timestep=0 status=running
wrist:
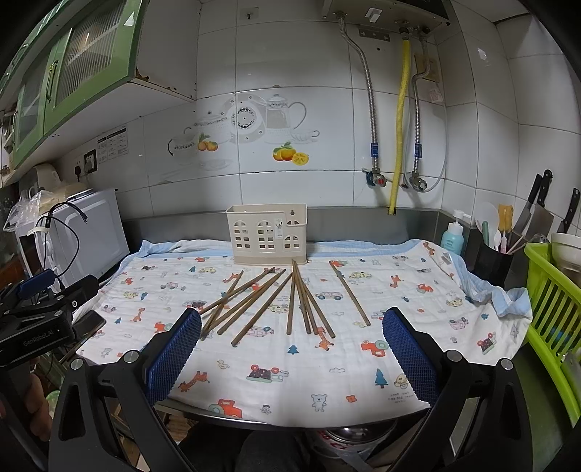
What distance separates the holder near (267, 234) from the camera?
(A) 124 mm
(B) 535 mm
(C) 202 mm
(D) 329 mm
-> B
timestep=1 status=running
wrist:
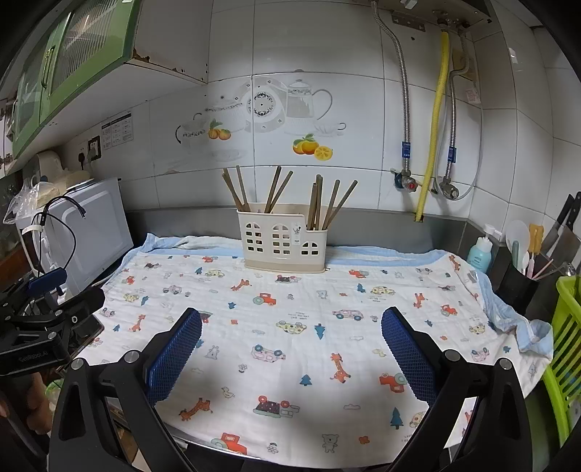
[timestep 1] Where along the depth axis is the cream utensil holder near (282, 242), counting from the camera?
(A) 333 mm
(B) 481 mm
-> B
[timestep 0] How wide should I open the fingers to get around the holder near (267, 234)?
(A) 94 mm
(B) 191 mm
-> B
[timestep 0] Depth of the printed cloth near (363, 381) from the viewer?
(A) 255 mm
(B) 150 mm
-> A
